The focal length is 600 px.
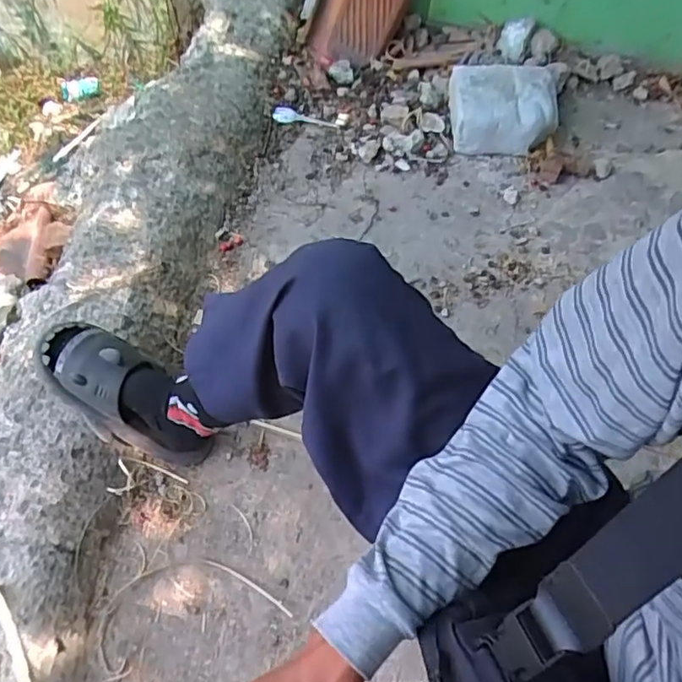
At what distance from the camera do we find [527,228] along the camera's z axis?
1.27 metres

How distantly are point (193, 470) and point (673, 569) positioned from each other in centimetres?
77.0

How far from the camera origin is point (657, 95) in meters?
1.53

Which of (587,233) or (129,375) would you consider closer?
(129,375)

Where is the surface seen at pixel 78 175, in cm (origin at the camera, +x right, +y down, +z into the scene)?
(-57.0, -35.9, 127.2)

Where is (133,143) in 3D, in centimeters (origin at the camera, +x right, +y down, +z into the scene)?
(-44.5, -42.5, 125.7)

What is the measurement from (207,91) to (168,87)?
0.11m

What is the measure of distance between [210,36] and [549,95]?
0.85 m

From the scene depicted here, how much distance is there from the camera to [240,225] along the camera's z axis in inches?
48.61

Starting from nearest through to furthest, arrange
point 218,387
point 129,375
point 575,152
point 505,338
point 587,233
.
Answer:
point 218,387, point 129,375, point 505,338, point 587,233, point 575,152

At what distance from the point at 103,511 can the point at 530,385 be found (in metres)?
0.68

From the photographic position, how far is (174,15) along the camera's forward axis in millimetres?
1875

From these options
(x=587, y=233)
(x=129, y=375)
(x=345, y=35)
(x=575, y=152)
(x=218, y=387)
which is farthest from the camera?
(x=345, y=35)

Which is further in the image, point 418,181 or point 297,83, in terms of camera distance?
point 297,83

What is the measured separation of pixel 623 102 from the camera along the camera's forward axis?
1.51 meters

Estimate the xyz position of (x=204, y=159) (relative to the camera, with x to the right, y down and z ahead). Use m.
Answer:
(-0.290, -0.386, 1.254)

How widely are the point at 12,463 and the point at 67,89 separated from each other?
1.70 metres

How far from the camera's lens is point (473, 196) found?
1316mm

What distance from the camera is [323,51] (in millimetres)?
1538

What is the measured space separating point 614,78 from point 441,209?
25.81 inches

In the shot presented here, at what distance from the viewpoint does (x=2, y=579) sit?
0.77 m

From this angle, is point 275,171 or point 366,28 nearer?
point 275,171

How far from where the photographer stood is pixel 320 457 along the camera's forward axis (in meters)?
0.57
